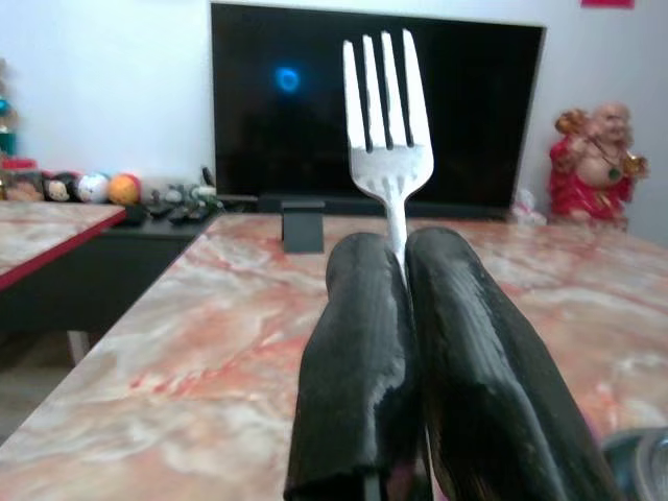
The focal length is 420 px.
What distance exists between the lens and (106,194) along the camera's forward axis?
148.0cm

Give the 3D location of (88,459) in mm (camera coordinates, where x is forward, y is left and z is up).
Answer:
(278, 162, -142)

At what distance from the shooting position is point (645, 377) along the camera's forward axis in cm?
38.4

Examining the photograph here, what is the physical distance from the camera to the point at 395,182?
0.379 ft

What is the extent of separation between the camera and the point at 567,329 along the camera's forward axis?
0.465 metres

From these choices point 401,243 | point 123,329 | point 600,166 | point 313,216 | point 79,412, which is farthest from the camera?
point 600,166

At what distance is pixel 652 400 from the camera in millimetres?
354

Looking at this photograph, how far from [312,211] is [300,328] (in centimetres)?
26.7

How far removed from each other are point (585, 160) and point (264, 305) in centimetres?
133.5

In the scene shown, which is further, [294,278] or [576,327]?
[294,278]

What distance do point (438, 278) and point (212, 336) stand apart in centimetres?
38.8

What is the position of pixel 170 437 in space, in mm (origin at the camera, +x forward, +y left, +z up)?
(297, 115, -136)

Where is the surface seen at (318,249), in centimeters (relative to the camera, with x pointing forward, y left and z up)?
(66.8, 2.1, -0.6)

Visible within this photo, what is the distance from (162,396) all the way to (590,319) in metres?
0.468

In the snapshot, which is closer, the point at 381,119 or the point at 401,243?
the point at 401,243

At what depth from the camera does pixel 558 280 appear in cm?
60.3

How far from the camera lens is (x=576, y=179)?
1417 mm

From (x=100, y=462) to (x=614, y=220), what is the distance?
1.613 m

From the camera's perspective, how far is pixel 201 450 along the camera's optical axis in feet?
0.944

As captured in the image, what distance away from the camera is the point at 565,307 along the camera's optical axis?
0.516 metres

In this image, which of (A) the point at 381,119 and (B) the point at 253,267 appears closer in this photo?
(A) the point at 381,119

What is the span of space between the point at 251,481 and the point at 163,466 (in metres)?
0.060

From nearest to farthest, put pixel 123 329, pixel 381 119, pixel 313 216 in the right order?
pixel 381 119, pixel 123 329, pixel 313 216
